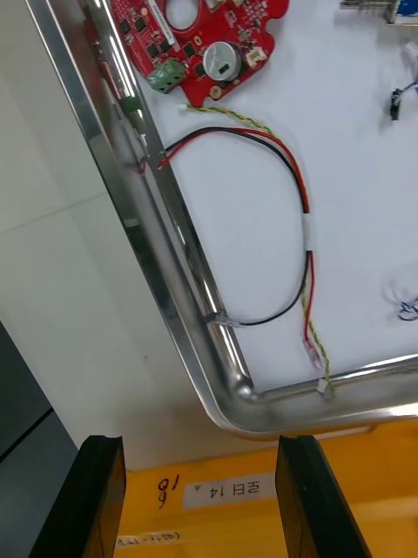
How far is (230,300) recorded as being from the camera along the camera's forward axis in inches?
9.19

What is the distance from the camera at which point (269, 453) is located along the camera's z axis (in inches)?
10.93

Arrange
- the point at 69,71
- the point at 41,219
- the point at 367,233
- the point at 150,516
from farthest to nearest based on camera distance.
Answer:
the point at 150,516 > the point at 41,219 > the point at 367,233 > the point at 69,71

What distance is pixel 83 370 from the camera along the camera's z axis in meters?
0.275

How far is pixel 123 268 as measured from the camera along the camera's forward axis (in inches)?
9.33

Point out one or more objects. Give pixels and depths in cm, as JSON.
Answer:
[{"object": "board", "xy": [205, 34], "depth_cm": 17.1}]

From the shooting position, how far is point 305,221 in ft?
0.677

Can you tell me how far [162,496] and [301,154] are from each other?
0.879 feet

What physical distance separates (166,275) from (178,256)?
0.067 feet

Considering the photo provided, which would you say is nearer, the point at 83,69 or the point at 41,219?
the point at 83,69

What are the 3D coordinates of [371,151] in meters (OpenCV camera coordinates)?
(0.094, -0.070, 0.189)

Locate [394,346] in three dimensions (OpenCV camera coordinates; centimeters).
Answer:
(13.1, 4.6, 23.1)

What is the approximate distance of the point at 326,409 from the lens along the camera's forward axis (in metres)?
0.233

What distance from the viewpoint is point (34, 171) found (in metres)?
0.220

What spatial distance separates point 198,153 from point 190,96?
0.100ft

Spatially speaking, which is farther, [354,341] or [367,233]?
[354,341]

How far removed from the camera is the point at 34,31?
0.191 m
